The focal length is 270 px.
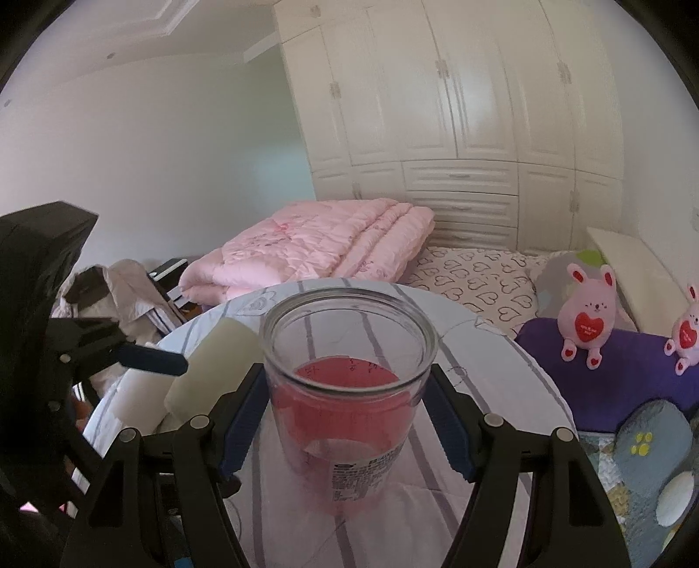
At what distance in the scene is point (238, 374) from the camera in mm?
208

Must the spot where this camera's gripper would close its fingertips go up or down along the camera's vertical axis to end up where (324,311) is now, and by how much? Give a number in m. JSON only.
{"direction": "up", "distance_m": 0.031}

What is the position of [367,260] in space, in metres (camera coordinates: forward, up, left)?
(0.984, 0.146, -0.087)

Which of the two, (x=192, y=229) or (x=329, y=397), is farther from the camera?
(x=192, y=229)

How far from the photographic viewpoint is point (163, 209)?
1.950 m

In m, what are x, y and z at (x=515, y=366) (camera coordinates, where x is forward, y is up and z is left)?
(0.204, -0.061, -0.156)

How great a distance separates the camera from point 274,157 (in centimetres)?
281.0

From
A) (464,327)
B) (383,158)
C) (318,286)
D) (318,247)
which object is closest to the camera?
(464,327)

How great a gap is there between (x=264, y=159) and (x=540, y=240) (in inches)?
111.73

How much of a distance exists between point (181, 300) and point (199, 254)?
0.765m

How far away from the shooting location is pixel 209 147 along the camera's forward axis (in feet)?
7.035

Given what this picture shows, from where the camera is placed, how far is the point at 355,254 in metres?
0.991

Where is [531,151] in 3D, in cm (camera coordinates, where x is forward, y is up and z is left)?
(113.3, 88.4, -112.1)

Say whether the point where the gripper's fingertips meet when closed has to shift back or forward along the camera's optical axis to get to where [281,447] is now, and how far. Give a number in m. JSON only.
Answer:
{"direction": "forward", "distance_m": 0.063}

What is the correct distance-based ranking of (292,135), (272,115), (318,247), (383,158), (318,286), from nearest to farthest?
(318,286) → (318,247) → (383,158) → (272,115) → (292,135)

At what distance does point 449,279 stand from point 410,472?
1080 mm

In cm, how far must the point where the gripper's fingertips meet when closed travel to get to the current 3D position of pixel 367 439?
4.4

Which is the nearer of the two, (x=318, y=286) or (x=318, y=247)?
(x=318, y=286)

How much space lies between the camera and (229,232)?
2.585 m

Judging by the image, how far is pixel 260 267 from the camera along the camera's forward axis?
0.928 metres

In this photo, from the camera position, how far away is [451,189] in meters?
1.568

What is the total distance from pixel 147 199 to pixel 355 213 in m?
1.915

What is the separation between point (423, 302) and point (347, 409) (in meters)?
0.256

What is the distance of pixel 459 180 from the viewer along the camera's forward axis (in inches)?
59.18

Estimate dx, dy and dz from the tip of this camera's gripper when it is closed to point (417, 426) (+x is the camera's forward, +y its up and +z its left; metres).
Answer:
(0.057, -0.061, -0.056)

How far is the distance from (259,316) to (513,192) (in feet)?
5.518

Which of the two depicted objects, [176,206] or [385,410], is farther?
[176,206]
